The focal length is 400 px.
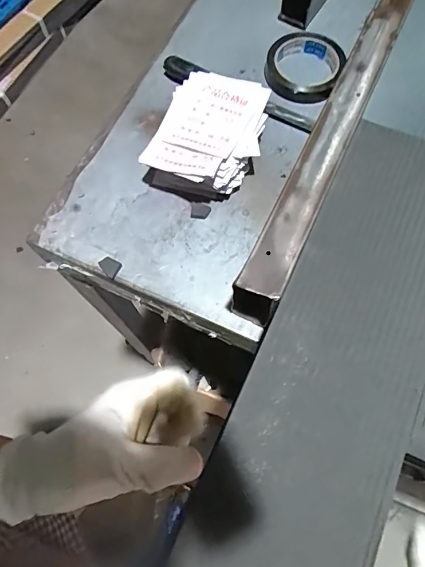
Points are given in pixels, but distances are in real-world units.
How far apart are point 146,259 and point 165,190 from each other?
9.0cm

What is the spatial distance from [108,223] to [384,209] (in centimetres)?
28.5

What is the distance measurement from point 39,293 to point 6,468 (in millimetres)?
1173

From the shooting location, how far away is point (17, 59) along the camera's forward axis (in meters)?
1.333

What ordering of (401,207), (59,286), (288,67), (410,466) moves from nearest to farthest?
(410,466), (401,207), (288,67), (59,286)

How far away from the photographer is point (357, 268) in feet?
1.167

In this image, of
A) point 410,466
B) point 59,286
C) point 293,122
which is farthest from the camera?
point 59,286

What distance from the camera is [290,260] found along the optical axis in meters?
0.344

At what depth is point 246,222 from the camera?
1.457 feet

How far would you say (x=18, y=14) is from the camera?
4.278 feet

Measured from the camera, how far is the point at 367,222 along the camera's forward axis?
0.369 meters

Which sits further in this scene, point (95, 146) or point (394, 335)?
point (95, 146)

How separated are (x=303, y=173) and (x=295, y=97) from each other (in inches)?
7.41

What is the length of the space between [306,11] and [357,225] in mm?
342

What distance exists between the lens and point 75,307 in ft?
4.430

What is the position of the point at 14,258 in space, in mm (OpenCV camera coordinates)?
(-649, -82, 1311)

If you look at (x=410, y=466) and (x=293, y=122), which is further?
(x=293, y=122)

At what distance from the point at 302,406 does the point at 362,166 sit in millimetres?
231

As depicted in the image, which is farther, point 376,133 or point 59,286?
point 59,286

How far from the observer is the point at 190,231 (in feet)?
1.446

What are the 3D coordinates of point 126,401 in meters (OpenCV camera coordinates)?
(-0.060, 0.082, 0.278)

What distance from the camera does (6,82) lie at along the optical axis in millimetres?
1348

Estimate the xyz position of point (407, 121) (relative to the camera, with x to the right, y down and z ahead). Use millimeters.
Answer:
(239, -199, 489)
